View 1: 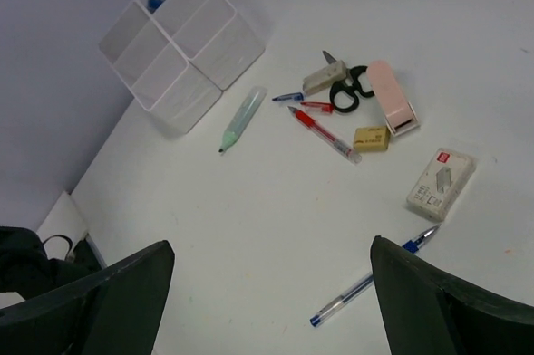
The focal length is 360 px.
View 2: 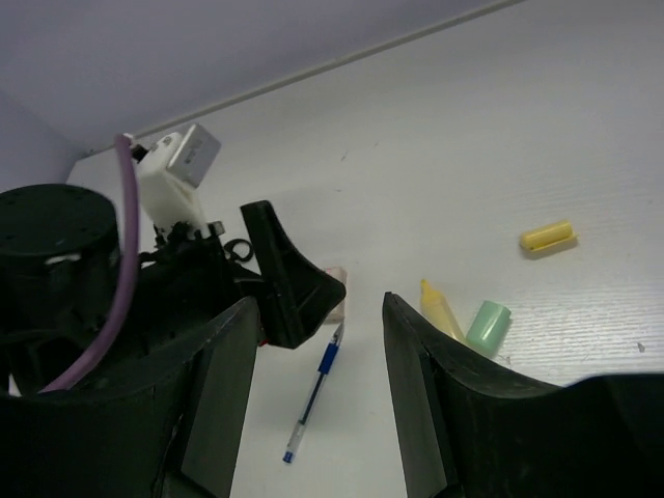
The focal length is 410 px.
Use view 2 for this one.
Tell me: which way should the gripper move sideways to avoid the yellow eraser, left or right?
Left
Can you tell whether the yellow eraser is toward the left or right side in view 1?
Right
